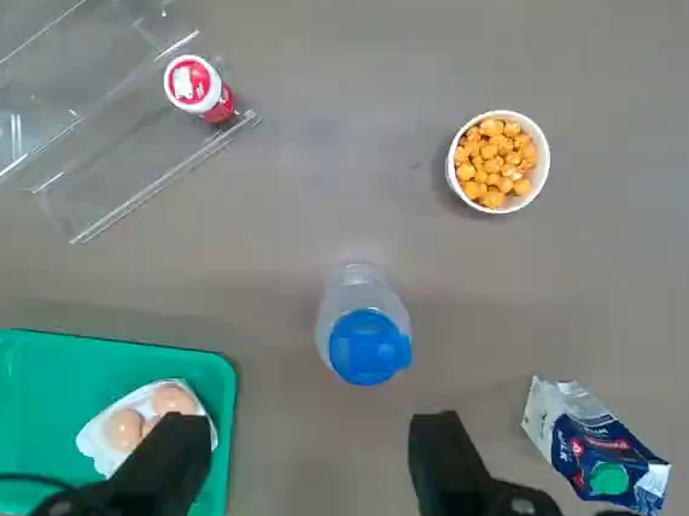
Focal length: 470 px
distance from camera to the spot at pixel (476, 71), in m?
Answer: 0.588 metres
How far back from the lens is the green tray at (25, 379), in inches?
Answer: 24.6 inches
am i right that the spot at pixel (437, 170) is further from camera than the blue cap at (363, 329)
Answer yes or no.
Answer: Yes
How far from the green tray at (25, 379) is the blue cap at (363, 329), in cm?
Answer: 52.6 centimetres
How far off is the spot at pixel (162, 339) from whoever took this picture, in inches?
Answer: 24.7 inches
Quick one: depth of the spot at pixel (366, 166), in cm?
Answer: 60.2 centimetres
